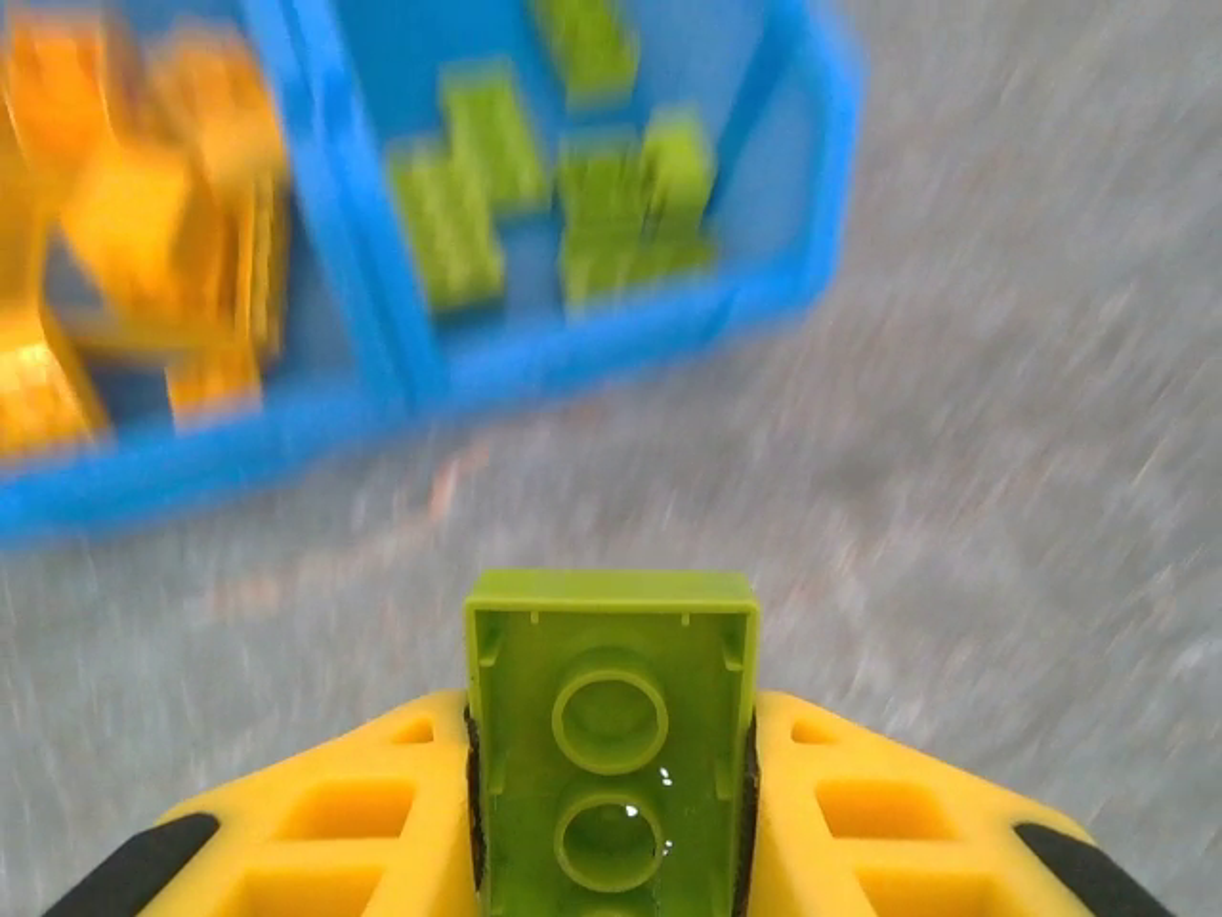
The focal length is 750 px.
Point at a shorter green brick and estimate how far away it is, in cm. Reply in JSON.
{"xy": [596, 52], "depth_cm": 32.0}
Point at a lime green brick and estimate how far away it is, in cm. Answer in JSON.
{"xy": [489, 128], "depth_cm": 30.9}
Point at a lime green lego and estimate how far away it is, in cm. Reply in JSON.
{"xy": [440, 190], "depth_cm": 29.4}
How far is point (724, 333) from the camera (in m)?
0.272
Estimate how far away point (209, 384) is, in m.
0.269
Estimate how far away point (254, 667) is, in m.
0.260
